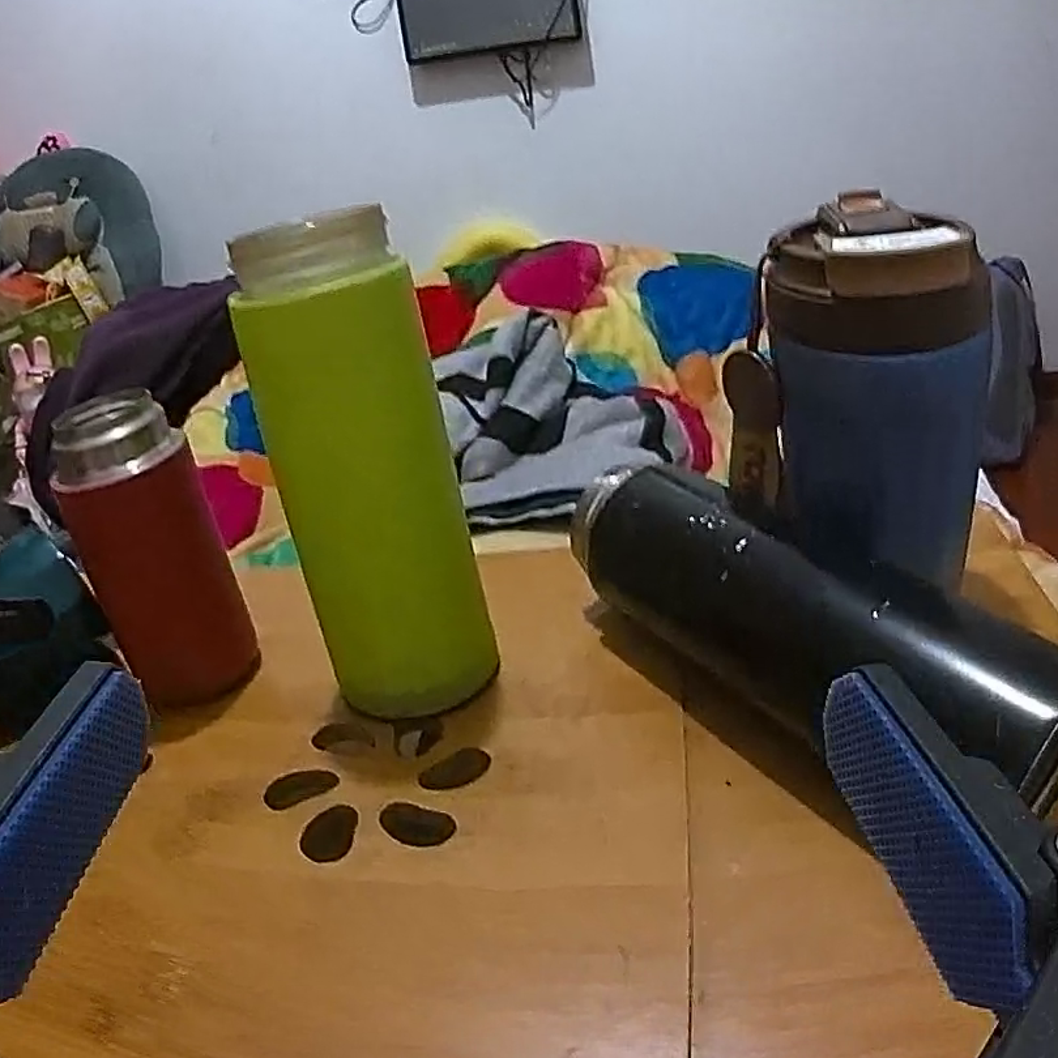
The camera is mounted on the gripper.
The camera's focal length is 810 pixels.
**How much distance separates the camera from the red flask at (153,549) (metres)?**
It's 0.296 m away.

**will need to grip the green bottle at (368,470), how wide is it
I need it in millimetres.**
Probably around 60 mm.

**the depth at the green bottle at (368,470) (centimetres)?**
About 26.0 cm from the camera.

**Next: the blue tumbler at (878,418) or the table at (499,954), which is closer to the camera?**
That's the table.

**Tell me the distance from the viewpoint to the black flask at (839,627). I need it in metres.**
It's roughly 0.211 m from the lens.

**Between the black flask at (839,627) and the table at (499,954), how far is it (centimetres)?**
About 13.3 cm, straight-line.

